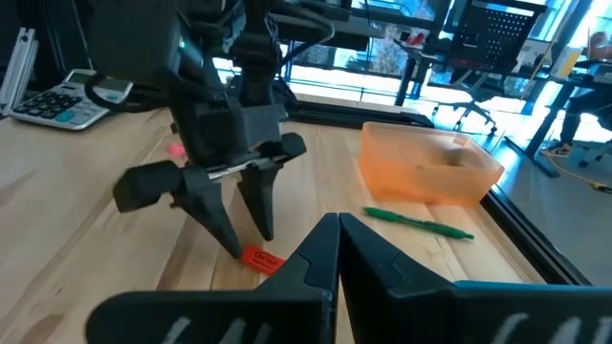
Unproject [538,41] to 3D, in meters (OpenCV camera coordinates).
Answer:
(1.628, -0.938, 2.192)

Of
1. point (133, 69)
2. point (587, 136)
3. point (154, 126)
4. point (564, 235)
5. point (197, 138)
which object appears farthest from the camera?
point (587, 136)

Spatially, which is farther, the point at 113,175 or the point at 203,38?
the point at 113,175

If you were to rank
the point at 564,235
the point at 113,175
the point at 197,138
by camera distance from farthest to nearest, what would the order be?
the point at 564,235 > the point at 113,175 > the point at 197,138

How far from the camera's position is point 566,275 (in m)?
0.345

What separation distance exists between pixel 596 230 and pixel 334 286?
9.106 ft

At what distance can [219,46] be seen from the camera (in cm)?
22.1

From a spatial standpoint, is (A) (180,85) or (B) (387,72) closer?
(A) (180,85)

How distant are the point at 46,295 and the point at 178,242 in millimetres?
106

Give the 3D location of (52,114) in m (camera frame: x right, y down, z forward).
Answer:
(-0.388, -0.087, 0.457)

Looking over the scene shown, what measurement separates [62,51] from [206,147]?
494 mm

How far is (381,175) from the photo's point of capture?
1.378 feet

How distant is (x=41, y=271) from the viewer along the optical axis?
0.853 feet

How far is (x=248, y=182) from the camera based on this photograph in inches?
11.44

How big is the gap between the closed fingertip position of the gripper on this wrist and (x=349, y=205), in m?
0.303

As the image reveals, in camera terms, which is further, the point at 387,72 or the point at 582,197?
the point at 387,72

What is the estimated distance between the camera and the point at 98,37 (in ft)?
0.581

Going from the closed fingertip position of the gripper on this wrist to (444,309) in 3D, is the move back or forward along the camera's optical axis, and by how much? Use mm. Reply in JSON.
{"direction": "back", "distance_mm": 71}

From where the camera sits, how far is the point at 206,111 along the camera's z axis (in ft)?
0.773

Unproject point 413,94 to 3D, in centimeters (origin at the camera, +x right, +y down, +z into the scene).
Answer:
(117.2, -90.0, 354.5)

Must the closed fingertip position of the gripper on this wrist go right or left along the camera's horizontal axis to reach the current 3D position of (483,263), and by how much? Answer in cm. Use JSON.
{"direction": "right", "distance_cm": 18.7}

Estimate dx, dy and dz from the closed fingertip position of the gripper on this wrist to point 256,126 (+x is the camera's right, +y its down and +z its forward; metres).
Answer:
(-0.053, -0.054, 0.130)

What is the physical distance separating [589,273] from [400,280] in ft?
7.443

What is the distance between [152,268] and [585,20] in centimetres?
416.7

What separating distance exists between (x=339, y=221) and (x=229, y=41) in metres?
0.186

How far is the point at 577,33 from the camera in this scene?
9.871 feet

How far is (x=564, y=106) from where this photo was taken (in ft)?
9.090
